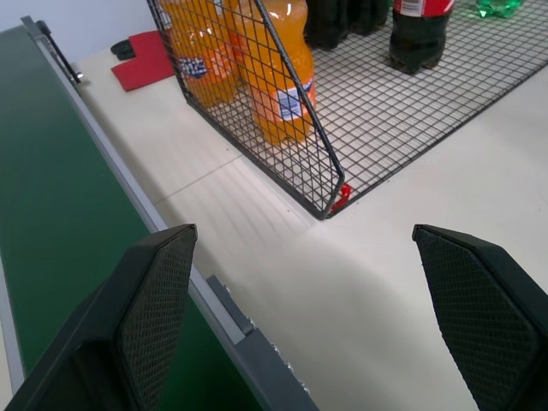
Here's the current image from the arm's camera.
(1) The surface at x=194, y=130 or the surface at x=17, y=356, which one's closer?
Solution: surface at x=17, y=356
(2) The surface at x=404, y=184 or the surface at x=514, y=68, which one's closer?
Solution: surface at x=404, y=184
(3) The surface at x=125, y=128 or the surface at x=269, y=219, which one's closer?
Solution: surface at x=269, y=219
(4) How far is the surface at x=125, y=128 located from the surface at x=514, y=68? (Unit: centimeters) Number only.
Solution: 44.4
